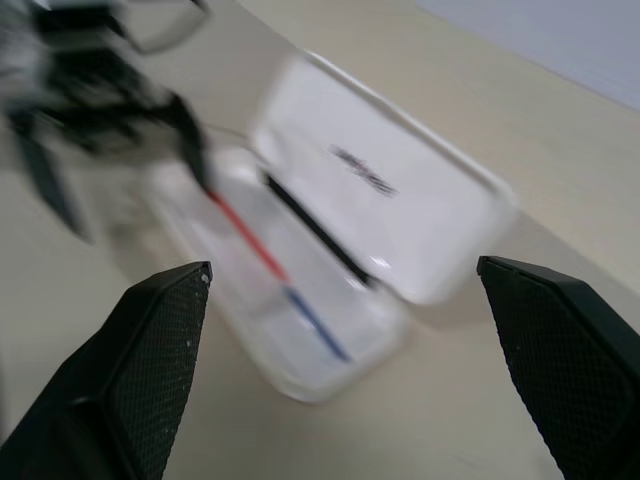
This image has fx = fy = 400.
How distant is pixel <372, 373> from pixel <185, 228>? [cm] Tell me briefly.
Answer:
About 16.0 cm apart.
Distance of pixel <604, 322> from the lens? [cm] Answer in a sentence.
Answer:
Its depth is about 6.4 cm.
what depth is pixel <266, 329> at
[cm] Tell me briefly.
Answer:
About 24.2 cm from the camera.
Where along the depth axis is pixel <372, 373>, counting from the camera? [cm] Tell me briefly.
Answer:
23.2 cm or so.
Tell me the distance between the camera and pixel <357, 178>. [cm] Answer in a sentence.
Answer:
It's about 27.1 cm away.
